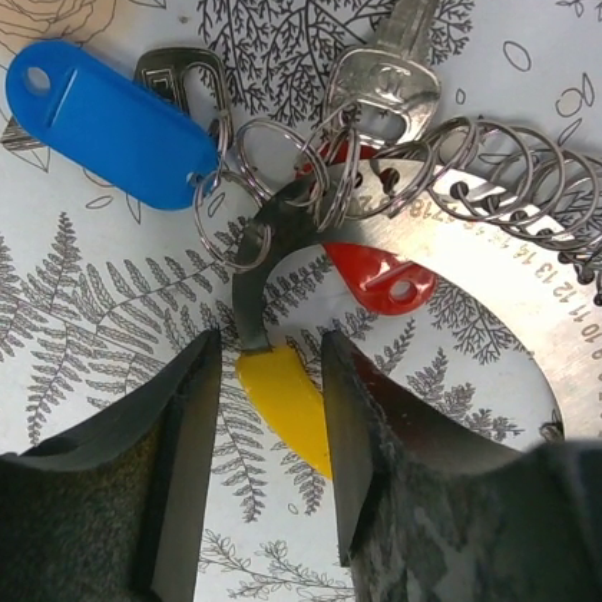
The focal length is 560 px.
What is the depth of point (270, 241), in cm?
13.6
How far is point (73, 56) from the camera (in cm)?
11.6
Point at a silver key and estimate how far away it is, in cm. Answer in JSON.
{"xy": [392, 50], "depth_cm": 11.8}
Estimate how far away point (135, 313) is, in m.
0.148
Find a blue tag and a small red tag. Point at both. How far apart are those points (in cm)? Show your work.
Blue tag: at (112, 122), depth ≈ 12.1 cm
Small red tag: at (381, 277), depth ≈ 14.0 cm
Offset in the image plane ≈ 7.0 cm
Depth offset = 14.0 - 12.1 = 1.9 cm
Total distance = √(offset in the image plane² + depth offset²) = √(7.0² + 1.9²) = 7.3 cm
